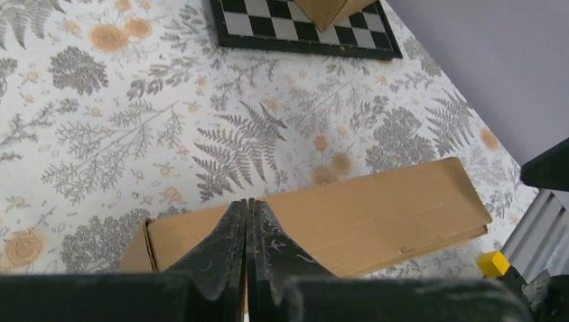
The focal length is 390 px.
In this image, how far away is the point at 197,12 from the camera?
515 millimetres

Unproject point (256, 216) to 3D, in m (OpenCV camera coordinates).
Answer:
(-0.009, 0.017, 0.119)

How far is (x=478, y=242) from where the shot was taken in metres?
0.579

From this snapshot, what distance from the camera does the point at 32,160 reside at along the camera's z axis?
0.351 metres

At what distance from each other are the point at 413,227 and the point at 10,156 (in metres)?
0.356

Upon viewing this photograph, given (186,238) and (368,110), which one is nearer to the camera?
(186,238)

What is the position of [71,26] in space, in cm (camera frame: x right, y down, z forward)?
(-24.3, -15.4, 42.4)

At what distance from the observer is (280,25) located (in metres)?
0.545

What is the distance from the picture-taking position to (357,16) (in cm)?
63.4

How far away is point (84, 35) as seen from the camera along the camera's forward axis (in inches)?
16.77

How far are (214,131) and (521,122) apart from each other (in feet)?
1.808

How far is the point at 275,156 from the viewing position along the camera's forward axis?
18.85 inches

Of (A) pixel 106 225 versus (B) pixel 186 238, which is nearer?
(B) pixel 186 238

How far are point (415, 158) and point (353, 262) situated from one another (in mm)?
380

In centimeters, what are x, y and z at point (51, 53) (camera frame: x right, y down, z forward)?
(-25.3, -11.6, 40.0)

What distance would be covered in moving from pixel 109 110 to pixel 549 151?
1.289ft

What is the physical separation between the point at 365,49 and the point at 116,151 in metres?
0.405

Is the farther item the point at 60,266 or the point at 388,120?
the point at 388,120

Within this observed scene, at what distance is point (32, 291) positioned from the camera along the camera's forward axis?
31mm

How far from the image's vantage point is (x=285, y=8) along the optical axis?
564 mm

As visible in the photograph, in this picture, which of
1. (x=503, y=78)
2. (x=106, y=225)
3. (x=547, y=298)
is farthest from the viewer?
(x=503, y=78)

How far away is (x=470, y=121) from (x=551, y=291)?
1.089ft

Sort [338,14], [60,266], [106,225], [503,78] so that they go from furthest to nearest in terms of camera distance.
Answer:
[503,78], [338,14], [106,225], [60,266]
